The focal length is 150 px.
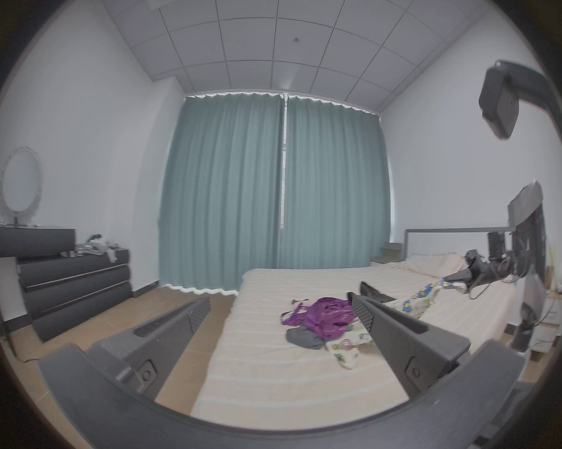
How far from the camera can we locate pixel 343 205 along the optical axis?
1907 millimetres

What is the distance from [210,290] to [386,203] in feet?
9.13

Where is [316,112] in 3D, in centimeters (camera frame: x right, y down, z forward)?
(56.2, -170.2, 193.5)

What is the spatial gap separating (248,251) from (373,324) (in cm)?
178.3

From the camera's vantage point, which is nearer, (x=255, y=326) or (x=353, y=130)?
(x=255, y=326)

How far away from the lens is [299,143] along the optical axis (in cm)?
187.6

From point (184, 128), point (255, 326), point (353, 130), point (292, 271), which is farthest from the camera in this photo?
point (353, 130)

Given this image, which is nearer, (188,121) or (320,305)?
(320,305)

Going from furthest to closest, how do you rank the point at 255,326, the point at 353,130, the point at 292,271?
the point at 353,130 → the point at 292,271 → the point at 255,326

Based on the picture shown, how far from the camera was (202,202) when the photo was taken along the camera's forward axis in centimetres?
174.7

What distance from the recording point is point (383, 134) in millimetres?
2043

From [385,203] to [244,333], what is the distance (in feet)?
7.92

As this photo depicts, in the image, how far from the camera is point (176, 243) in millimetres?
1700

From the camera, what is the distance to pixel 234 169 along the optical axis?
5.867 feet

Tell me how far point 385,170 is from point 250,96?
2387 millimetres

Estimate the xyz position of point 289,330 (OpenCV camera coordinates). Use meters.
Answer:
(0.036, 0.395, 0.492)

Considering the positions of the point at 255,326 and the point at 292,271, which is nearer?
the point at 255,326

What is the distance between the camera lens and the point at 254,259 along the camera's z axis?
1.78 meters

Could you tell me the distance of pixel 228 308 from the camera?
143.3cm

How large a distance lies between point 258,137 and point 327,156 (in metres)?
0.95

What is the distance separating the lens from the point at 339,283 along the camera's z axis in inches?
42.09

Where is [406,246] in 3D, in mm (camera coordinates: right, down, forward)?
(1679, 292, 1638)

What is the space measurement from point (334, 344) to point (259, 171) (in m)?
1.82
